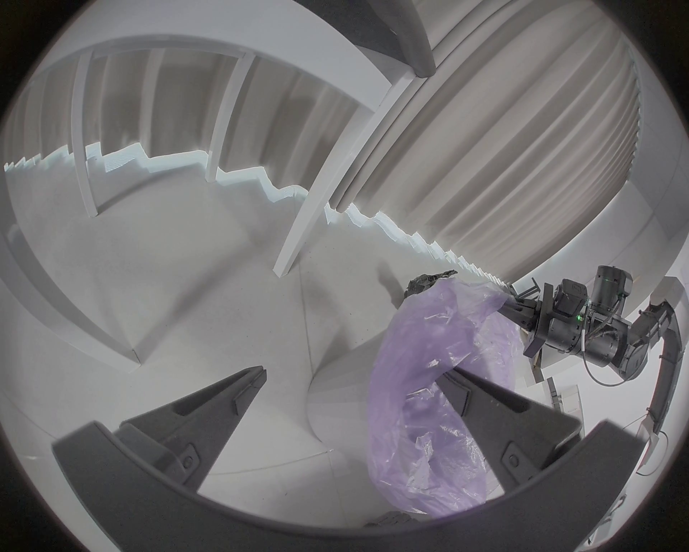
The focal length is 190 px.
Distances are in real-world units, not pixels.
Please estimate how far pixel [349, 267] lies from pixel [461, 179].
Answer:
Roughly 607 mm.
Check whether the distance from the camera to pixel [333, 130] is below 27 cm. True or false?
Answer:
false
